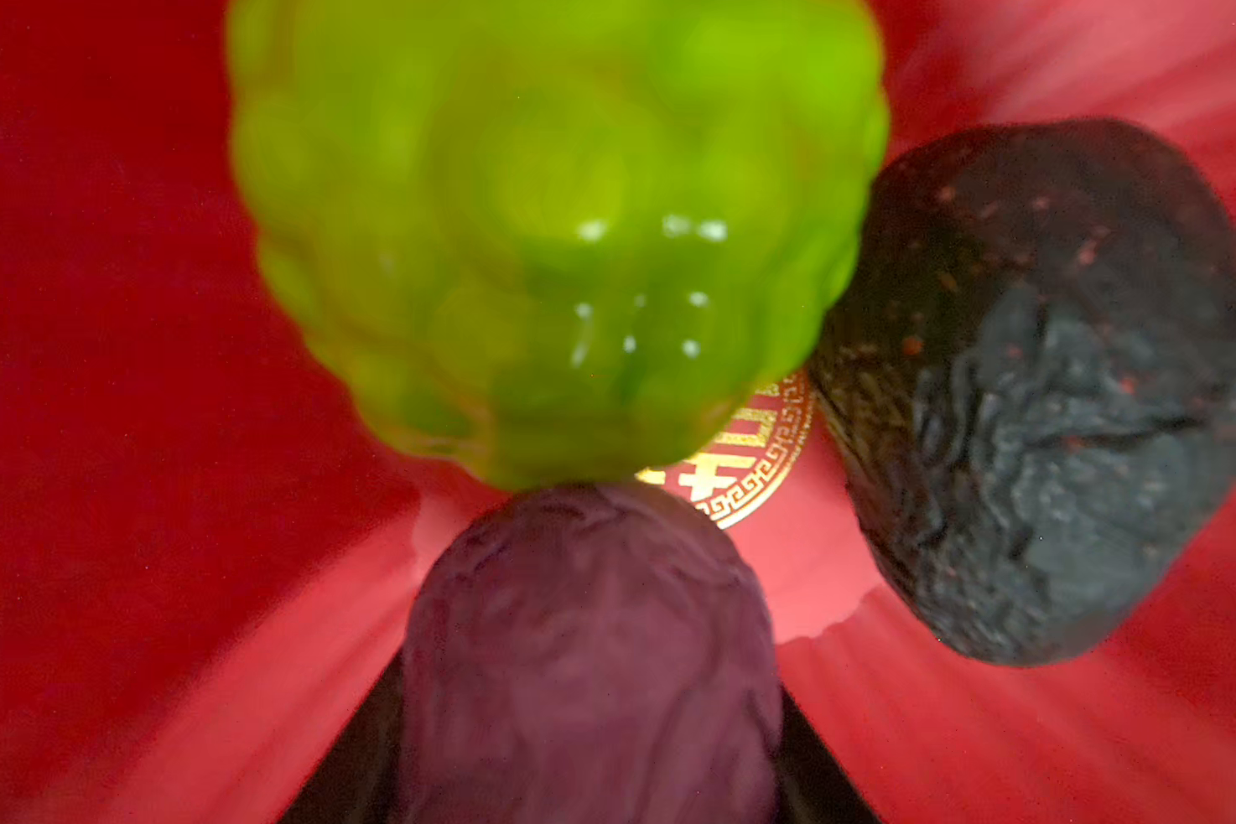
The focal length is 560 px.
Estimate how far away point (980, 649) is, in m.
0.100
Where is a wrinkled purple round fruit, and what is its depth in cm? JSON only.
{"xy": [1039, 363], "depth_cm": 7.3}
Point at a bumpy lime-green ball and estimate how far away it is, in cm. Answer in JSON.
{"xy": [558, 121], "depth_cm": 4.9}
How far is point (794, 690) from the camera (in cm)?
13.6
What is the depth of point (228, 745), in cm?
9.8
